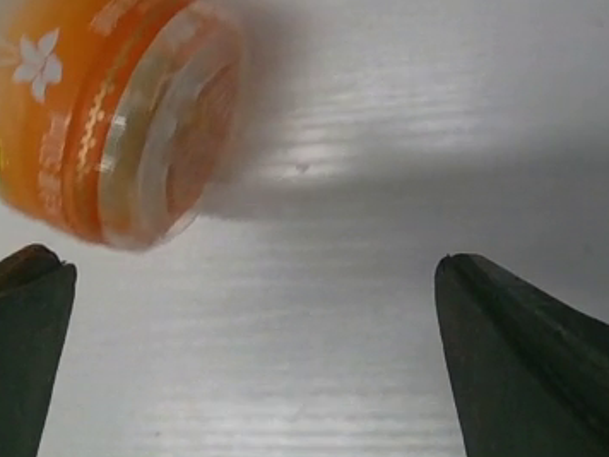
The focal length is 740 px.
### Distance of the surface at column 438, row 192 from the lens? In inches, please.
Approx. 7.6 inches

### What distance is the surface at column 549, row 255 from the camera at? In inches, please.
Approx. 7.4 inches

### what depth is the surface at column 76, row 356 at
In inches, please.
Approx. 9.0 inches

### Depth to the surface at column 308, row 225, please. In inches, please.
Approx. 8.0 inches

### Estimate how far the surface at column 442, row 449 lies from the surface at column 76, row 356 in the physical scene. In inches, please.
Approx. 4.4 inches

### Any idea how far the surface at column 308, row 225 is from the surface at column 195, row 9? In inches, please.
Approx. 2.8 inches

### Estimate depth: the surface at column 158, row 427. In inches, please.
Approx. 8.8 inches

